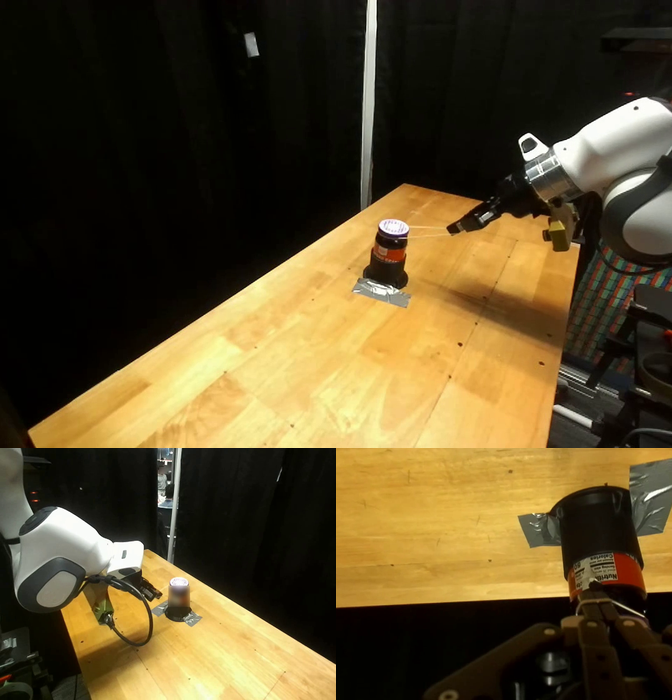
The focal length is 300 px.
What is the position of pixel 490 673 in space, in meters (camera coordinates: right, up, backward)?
(-0.004, -0.031, -0.097)

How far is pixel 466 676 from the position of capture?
96mm

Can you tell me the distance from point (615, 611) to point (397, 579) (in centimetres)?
39.3

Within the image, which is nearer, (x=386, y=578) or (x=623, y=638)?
(x=623, y=638)

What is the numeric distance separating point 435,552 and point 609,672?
339mm

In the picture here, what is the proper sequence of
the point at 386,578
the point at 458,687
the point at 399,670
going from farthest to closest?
the point at 399,670, the point at 386,578, the point at 458,687

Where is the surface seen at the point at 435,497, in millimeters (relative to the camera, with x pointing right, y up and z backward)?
(-66, 76, -307)

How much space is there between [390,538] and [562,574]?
24.1 centimetres

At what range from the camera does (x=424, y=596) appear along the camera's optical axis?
1.736ft

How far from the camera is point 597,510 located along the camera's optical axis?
0.947ft

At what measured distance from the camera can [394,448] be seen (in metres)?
0.26

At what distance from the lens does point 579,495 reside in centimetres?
29.2

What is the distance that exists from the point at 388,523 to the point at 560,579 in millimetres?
257

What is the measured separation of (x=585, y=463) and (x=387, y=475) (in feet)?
0.58

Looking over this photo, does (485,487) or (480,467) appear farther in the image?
(485,487)

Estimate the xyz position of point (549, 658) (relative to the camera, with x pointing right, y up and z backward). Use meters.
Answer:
(0.018, -0.033, -0.119)

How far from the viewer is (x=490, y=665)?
10.1 centimetres

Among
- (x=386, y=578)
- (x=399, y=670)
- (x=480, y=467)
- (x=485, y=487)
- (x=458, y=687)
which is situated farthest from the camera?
(x=399, y=670)

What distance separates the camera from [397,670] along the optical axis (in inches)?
27.51

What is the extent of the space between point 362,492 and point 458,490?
0.09m

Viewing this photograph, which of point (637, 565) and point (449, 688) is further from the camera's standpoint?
point (637, 565)

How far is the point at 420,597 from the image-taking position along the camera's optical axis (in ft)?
1.74

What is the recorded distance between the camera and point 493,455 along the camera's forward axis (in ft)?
0.85
